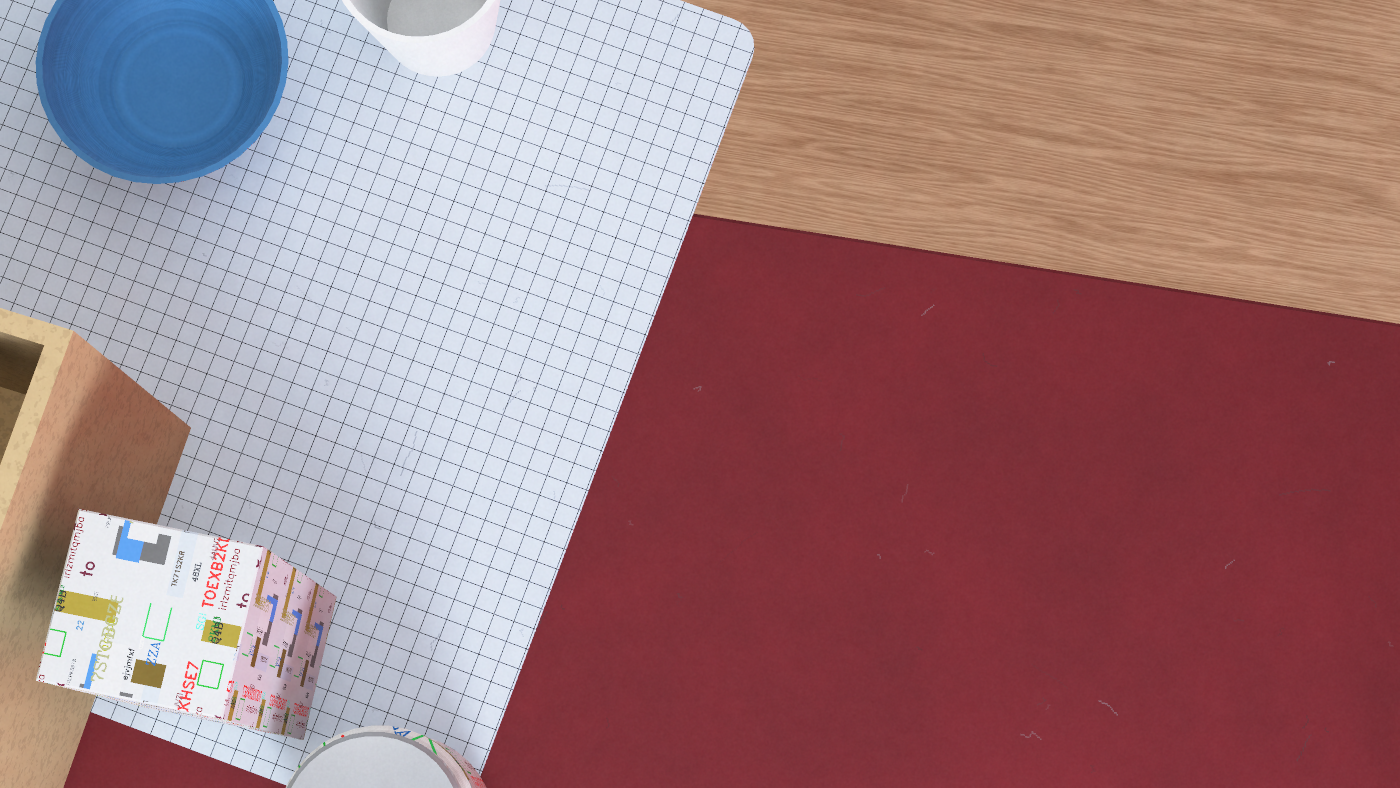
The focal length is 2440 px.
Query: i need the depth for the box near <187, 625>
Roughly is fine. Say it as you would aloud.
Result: nine hundred twenty-seven millimetres
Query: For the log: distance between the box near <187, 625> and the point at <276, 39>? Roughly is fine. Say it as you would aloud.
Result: three hundred thirty-two millimetres
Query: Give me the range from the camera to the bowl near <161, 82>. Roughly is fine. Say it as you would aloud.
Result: one thousand one hundred sixty-six millimetres
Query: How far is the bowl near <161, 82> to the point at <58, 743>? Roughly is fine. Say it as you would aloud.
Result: three hundred seventeen millimetres
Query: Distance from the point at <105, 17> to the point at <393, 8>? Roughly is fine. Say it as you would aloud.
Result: one hundred thirty-six millimetres
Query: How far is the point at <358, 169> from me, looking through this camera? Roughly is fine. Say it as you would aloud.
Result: one thousand one hundred sixty-three millimetres
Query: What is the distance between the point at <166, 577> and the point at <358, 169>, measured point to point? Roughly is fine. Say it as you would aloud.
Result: two hundred ninety-five millimetres
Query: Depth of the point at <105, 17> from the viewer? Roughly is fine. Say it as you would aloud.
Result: one thousand one hundred fifty-nine millimetres
